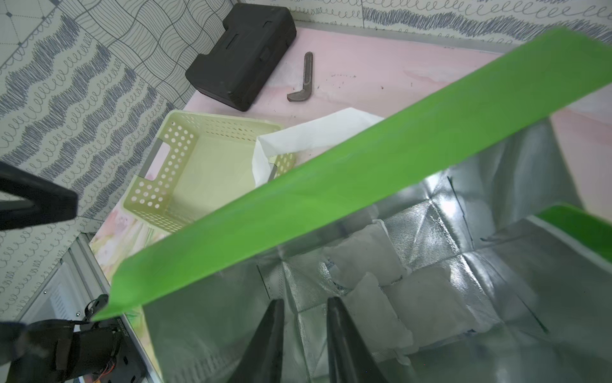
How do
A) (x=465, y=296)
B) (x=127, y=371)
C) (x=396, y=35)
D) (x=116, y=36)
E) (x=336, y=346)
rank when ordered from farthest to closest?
(x=116, y=36)
(x=396, y=35)
(x=127, y=371)
(x=465, y=296)
(x=336, y=346)

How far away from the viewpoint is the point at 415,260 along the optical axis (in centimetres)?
28.9

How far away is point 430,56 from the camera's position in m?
0.383

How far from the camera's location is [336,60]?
455 millimetres

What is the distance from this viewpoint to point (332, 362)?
71 mm

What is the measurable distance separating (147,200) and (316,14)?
0.553 metres

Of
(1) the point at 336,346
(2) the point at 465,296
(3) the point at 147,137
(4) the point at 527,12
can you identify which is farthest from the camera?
(3) the point at 147,137

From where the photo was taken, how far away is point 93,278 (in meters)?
0.485

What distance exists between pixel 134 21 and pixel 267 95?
1.103 feet

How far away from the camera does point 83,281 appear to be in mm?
491

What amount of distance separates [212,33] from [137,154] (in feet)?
1.259

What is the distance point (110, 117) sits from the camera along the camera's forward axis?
0.513 meters

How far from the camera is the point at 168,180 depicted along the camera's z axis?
47.3 cm

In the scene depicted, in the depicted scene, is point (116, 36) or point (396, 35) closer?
point (396, 35)

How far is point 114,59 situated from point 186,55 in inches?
6.60

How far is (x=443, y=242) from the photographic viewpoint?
0.934ft

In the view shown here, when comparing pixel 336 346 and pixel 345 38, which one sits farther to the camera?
pixel 345 38

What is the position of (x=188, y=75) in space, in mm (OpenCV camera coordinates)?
(-275, -249, 514)

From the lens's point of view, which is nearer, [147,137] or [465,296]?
[465,296]

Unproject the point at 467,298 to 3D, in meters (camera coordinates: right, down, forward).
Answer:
(0.198, 0.125, 0.257)

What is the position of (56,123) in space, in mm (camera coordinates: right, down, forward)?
(-516, -123, 447)

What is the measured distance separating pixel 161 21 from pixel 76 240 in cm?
55.9

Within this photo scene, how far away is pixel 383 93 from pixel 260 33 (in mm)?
294
